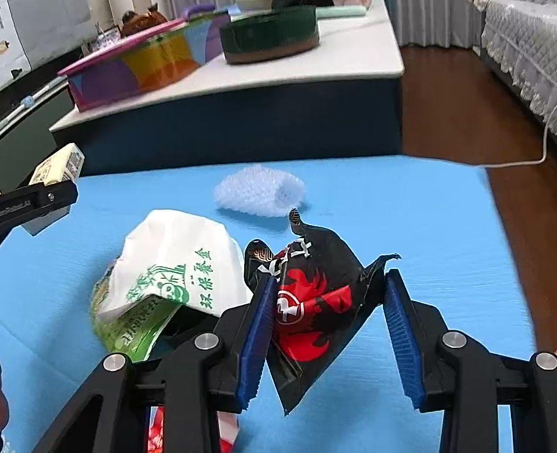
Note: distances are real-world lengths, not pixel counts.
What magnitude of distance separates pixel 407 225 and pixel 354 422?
169 mm

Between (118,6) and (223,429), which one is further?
(118,6)

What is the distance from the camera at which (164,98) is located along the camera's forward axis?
0.363 m

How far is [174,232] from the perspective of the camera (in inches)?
8.93

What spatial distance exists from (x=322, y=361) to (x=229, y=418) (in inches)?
3.56

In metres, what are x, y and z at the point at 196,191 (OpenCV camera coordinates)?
(-0.097, -0.040, 0.368)

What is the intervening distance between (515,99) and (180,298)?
4.827 ft

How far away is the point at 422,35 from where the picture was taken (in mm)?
1647

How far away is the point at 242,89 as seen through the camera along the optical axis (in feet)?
1.076

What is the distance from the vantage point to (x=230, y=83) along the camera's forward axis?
13.23 inches

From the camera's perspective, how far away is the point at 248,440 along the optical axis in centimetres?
16.6

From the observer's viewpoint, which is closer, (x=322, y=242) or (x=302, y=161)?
(x=322, y=242)

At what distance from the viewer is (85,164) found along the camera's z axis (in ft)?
1.610

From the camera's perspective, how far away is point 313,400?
0.581ft

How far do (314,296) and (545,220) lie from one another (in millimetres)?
767

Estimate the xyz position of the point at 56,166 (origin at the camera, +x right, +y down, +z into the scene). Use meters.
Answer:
(-0.191, -0.045, 0.219)

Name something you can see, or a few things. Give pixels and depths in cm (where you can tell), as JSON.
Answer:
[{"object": "low white-topped platform", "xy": [356, 40], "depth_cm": 40.0}, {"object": "white foam net", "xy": [260, 191]}, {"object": "red wrapper", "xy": [158, 451]}]

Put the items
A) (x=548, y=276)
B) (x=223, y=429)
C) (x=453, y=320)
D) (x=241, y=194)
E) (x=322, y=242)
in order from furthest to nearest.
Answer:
(x=548, y=276)
(x=241, y=194)
(x=453, y=320)
(x=223, y=429)
(x=322, y=242)
